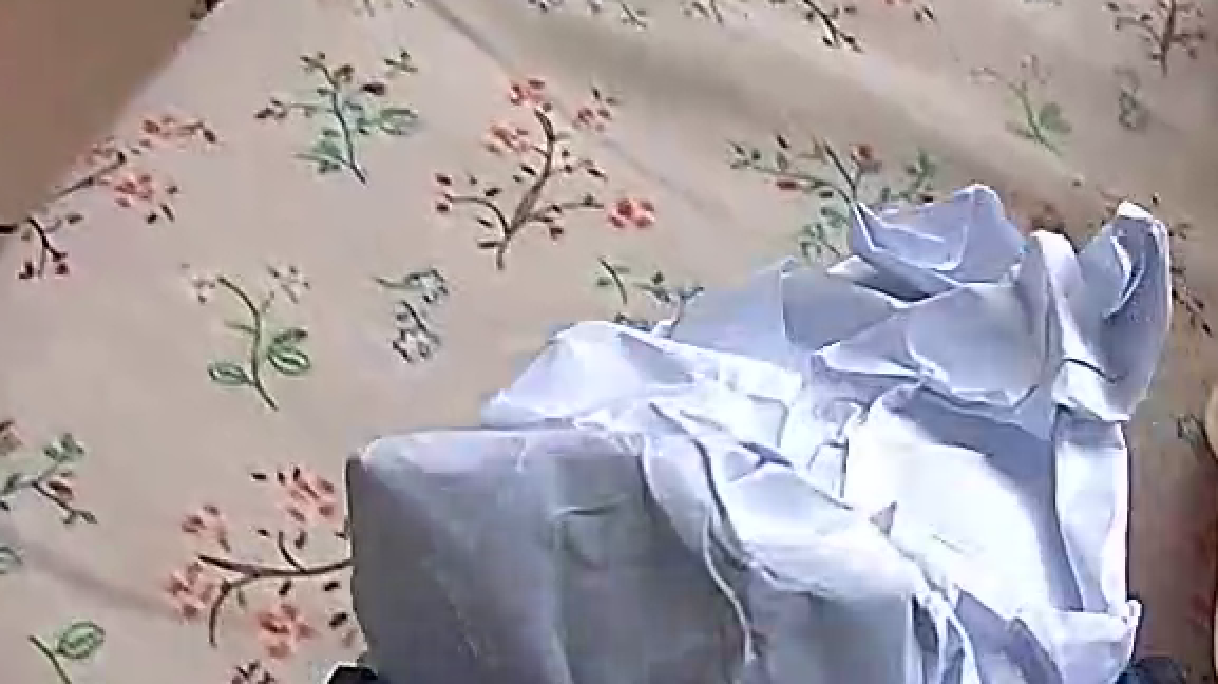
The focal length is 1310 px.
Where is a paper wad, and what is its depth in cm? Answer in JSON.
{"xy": [782, 596], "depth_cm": 9.6}
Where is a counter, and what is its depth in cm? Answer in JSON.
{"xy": [444, 150], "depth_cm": 30.5}
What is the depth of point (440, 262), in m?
0.288
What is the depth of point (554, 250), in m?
0.298
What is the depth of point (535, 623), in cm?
10.2
